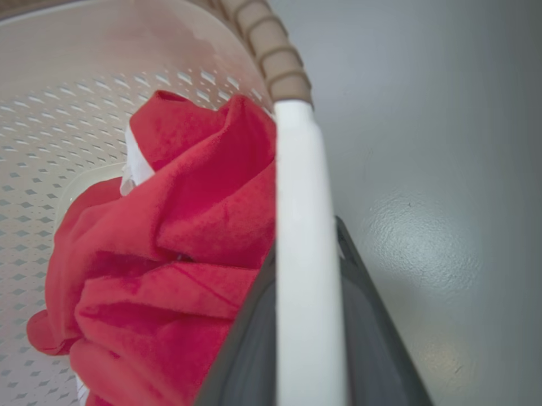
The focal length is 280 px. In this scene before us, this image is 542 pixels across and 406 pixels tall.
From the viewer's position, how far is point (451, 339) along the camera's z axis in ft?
0.73

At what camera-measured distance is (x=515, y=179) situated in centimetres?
21.8

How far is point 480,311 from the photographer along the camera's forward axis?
0.709 ft

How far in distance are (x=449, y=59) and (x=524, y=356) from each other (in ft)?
0.91

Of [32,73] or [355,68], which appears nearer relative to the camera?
[32,73]

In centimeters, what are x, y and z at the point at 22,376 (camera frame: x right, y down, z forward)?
(-19.8, 13.8, 22.9)

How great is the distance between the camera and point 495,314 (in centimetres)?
21.1

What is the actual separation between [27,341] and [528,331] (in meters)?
0.41

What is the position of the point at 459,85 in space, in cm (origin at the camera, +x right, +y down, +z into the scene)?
(18.2, -11.4, 24.6)

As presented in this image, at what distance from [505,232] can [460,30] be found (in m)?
0.20

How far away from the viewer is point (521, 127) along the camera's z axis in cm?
22.1

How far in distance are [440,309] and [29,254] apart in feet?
1.19

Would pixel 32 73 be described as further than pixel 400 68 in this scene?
No

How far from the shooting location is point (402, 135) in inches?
10.23

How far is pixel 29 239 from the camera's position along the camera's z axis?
25.6 cm

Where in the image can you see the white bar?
(302, 197)

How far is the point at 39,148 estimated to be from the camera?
0.24m
